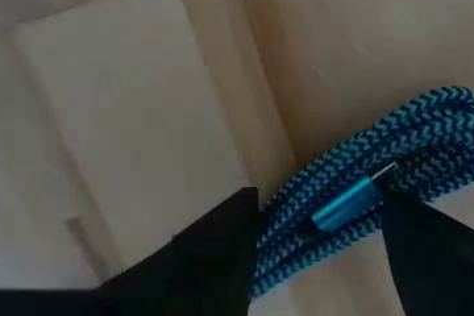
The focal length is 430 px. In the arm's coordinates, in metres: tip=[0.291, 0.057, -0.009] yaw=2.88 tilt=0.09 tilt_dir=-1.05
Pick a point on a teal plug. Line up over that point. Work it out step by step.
Teal plug: pixel (335, 213)
Going straight down, the gripper lands at: (330, 213)
Gap right in the image ~ 0.001 m
Gap up in the image ~ 0.004 m
Image right, in the arm's axes = (cos(yaw), sin(yaw)) = (cos(2.88), sin(2.88)) = (-0.966, 0.259)
Image up, in the arm's axes = (-sin(yaw), cos(yaw)) = (-0.259, -0.966)
Move = gap right * image right + gap up * image up = 0.001 * (-0.966, 0.259) + 0.004 * (-0.259, -0.966) = (-0.002, -0.004) m
Goal = tip + move = (0.291, 0.057) + (-0.002, -0.004) = (0.289, 0.053) m
Length of the move = sqrt((-0.002)**2 + (-0.004)**2) = 0.004 m
Already lined up (within 0.02 m)? 0.004 < 0.02, so yes
